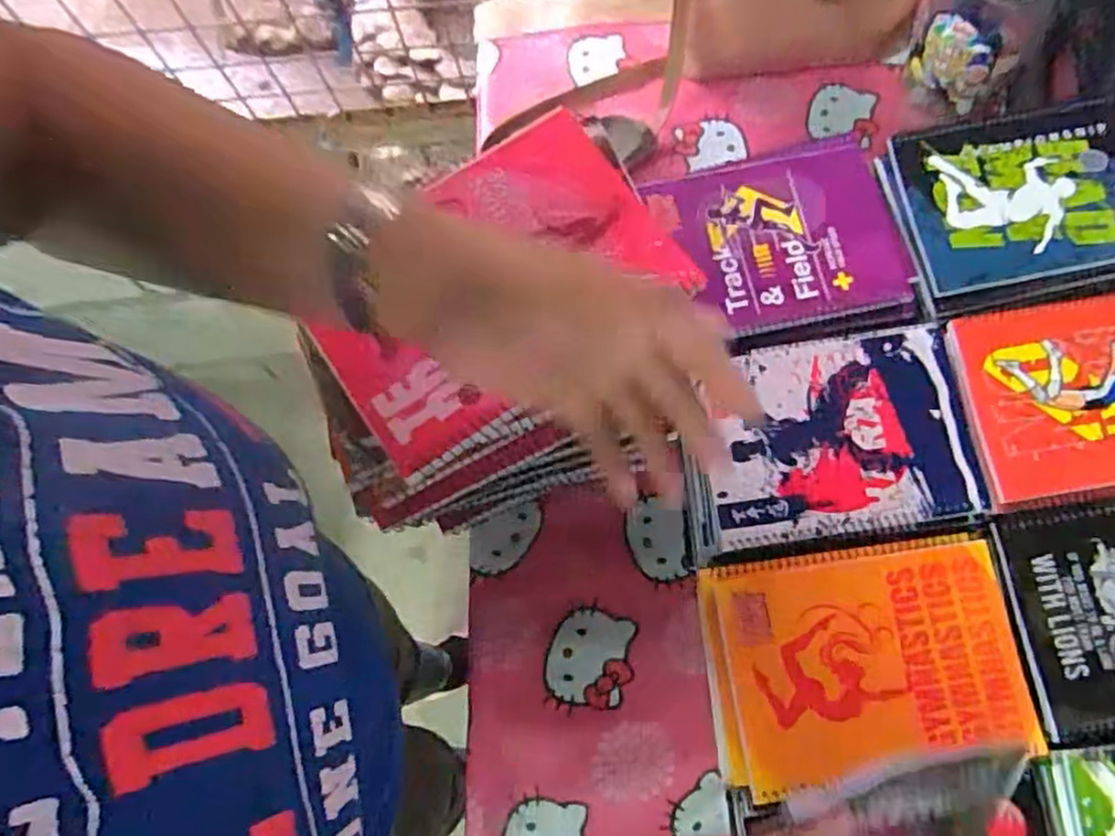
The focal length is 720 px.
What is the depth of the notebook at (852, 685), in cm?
50.0
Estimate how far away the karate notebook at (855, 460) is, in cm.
54.2
